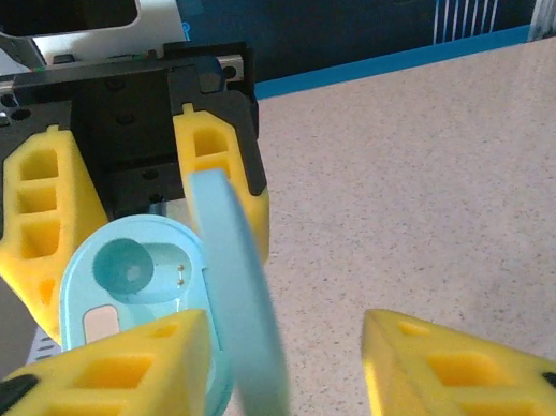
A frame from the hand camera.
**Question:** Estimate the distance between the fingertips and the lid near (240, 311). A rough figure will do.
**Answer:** 2 cm

